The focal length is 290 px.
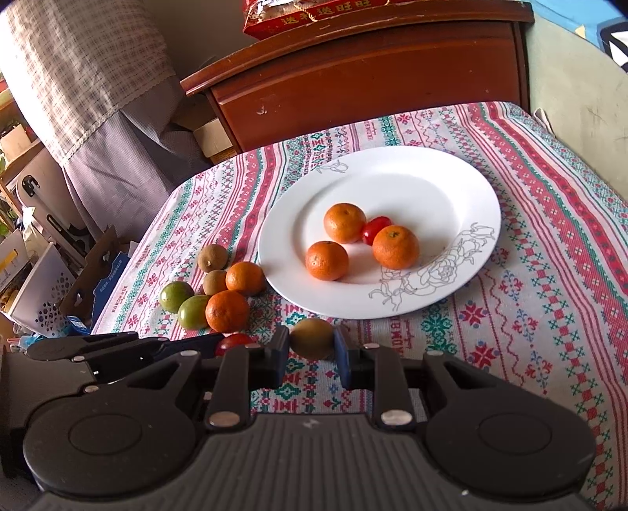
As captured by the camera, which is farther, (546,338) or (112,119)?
(112,119)

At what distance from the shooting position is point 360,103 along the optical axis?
1.146ft

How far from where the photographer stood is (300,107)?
0.366 m

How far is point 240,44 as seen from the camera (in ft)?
2.059

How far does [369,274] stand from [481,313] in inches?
3.29

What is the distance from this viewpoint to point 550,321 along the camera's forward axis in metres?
0.131

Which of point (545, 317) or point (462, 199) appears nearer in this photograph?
point (545, 317)

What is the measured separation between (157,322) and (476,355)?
0.272 m

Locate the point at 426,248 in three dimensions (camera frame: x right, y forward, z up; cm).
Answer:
(8.6, 20.3, 1.1)

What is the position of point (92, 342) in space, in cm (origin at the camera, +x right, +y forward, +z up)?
(-14.3, 14.8, -5.1)

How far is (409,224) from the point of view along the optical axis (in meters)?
0.226

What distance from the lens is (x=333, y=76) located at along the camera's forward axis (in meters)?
0.326

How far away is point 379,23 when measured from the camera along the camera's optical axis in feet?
0.816

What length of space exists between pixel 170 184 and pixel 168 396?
0.607 metres

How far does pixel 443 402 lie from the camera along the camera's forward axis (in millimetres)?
63

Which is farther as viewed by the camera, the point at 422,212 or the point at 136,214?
the point at 136,214

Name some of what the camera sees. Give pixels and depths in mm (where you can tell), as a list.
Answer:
- basket (42, 291)
- white plate (412, 188): 252 mm
- brown fruit (311, 337): 140 mm

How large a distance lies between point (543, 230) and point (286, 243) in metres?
0.216
